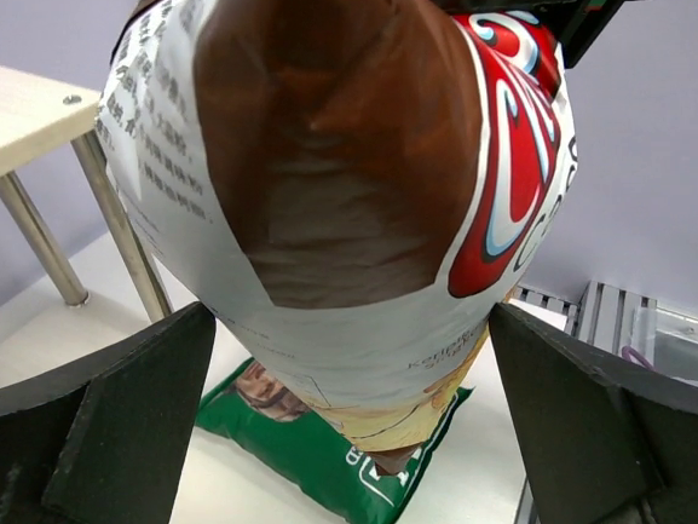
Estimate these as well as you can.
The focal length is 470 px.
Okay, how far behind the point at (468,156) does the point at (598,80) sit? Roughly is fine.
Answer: 17in
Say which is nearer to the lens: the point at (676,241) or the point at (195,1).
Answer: The point at (195,1)
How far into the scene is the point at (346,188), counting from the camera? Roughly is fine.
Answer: 3in
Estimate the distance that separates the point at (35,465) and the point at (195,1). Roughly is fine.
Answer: 3in
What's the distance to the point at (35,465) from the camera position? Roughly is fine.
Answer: 3in
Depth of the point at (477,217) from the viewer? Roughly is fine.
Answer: 3in
